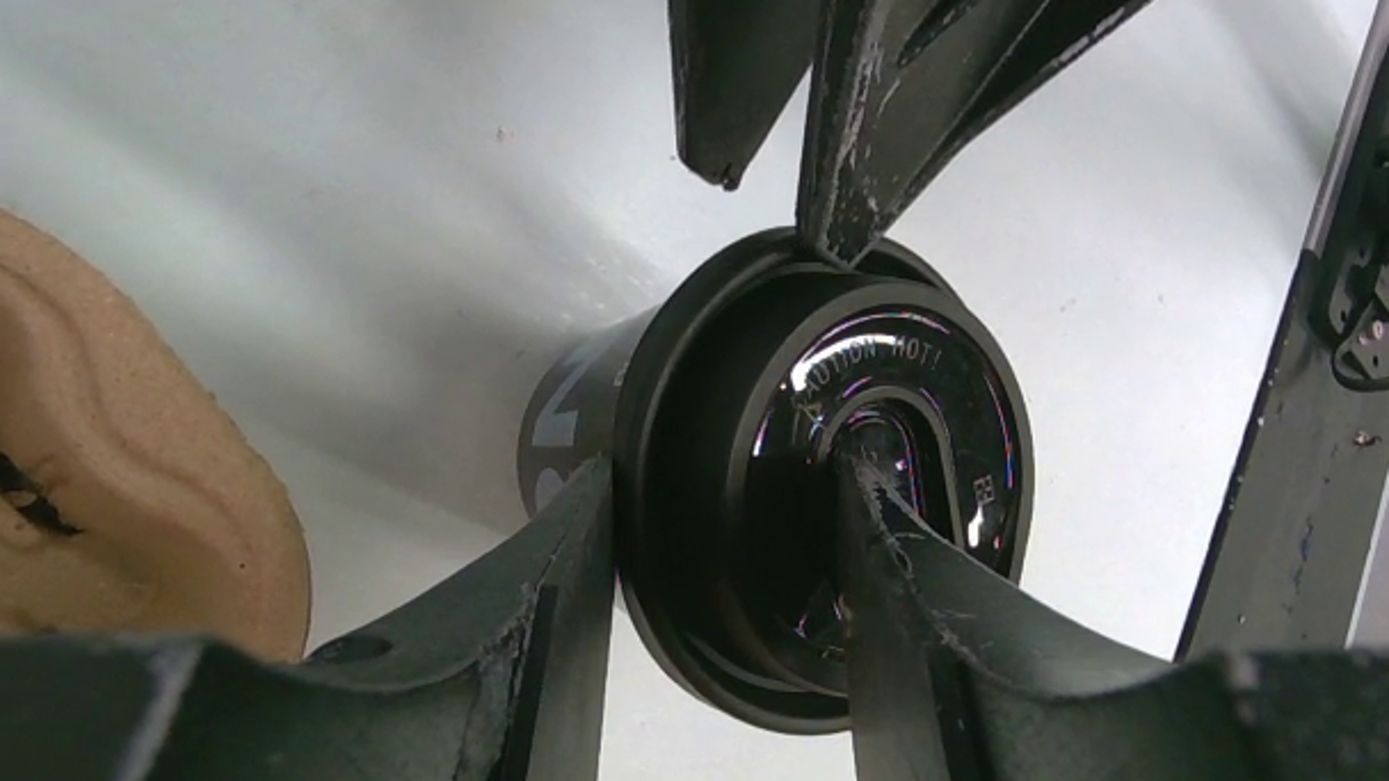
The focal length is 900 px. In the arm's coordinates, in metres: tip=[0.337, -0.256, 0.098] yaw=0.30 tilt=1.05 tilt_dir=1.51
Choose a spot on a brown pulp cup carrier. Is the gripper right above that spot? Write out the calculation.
Brown pulp cup carrier: at (145, 519)
Going straight down, the gripper lands at: (728, 485)
Offset right in the image ~ -0.083 m
Offset up in the image ~ -0.005 m
Image right, in the arm's axes = (cos(yaw), sin(yaw)) = (cos(0.30), sin(0.30)) = (0.955, 0.296)
Image up, in the arm's axes = (-sin(yaw), cos(yaw)) = (-0.296, 0.955)
Move = offset right * image right + offset up * image up = -0.083 * (0.955, 0.296) + (-0.005) * (-0.296, 0.955) = (-0.078, -0.029) m
Target = tip + move = (0.337, -0.256) + (-0.078, -0.029) = (0.259, -0.285) m
Distance to move = sqrt((-0.078)**2 + (-0.029)**2) = 0.083 m
Lined up (within 0.02 m)? 0.083 >= 0.02, so no
